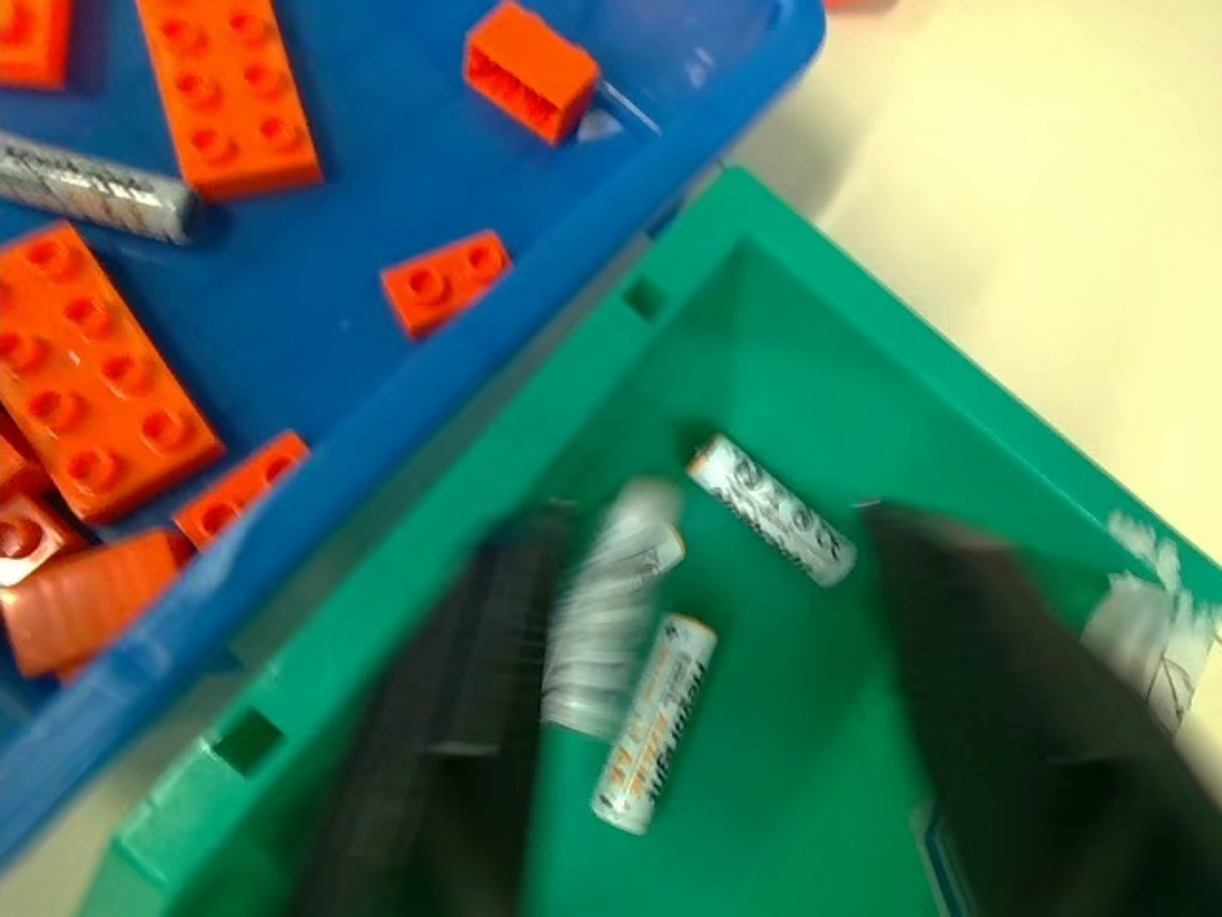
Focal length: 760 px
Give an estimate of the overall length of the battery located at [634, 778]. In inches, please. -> I make the battery located at [634, 778] about 2.0 inches.
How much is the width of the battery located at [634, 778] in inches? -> About 0.5 inches.
